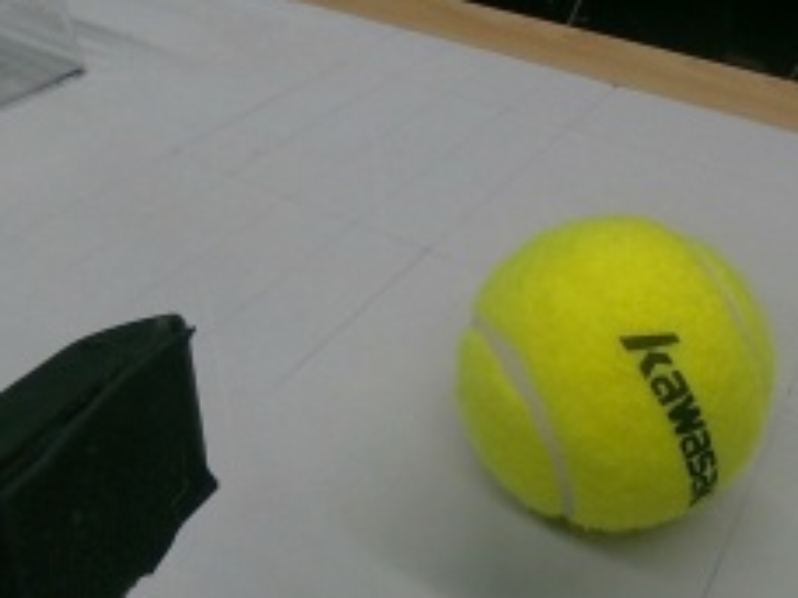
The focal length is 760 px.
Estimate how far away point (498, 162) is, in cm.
29.7
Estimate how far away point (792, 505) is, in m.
0.183
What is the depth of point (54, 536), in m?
0.062
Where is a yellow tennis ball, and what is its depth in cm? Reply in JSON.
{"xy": [617, 375], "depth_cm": 13.6}
